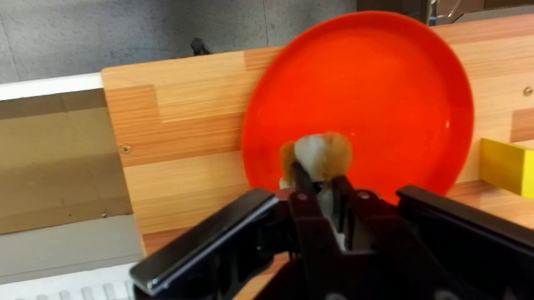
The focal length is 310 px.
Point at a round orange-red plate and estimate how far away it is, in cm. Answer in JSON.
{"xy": [364, 80], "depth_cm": 24.2}
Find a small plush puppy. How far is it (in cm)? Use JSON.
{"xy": [321, 151], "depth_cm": 16.4}
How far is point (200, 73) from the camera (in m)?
0.232
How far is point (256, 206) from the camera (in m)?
0.116
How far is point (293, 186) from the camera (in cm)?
15.7
